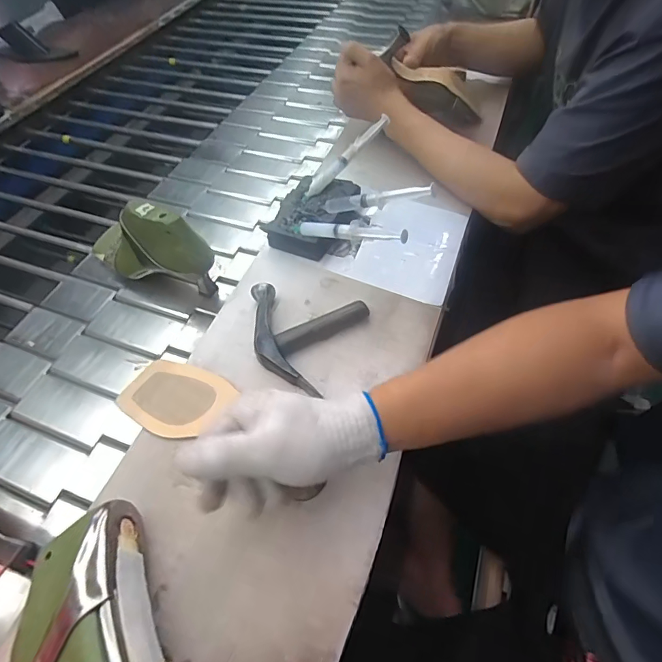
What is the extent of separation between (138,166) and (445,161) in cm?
59.8

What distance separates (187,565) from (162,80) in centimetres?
110.9

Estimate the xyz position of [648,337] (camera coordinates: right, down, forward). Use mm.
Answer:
(238, 5, 313)

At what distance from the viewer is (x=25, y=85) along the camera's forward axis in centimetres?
97.2

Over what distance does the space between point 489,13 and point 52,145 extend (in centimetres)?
110.0

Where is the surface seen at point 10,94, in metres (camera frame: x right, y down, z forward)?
(-0.702, -0.521, 0.955)

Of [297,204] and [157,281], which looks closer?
[297,204]

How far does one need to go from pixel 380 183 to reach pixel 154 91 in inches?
27.54

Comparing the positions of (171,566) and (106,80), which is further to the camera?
(106,80)

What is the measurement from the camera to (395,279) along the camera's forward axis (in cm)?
53.4

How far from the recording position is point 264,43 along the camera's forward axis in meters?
1.173

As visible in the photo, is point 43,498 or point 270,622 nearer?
point 270,622

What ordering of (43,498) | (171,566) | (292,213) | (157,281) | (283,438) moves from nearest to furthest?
1. (283,438)
2. (171,566)
3. (43,498)
4. (292,213)
5. (157,281)

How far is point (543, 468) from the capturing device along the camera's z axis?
0.484 metres

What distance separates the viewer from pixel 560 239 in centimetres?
71.4

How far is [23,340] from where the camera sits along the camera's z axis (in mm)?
592

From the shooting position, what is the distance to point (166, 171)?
819mm

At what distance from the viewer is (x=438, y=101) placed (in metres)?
0.675

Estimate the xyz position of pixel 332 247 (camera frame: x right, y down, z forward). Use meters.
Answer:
(0.002, -0.113, 0.572)

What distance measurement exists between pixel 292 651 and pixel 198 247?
0.426 meters

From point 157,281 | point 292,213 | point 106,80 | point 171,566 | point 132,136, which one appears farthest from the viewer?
point 106,80

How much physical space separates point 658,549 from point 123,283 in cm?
68.2

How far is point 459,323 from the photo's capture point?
818mm
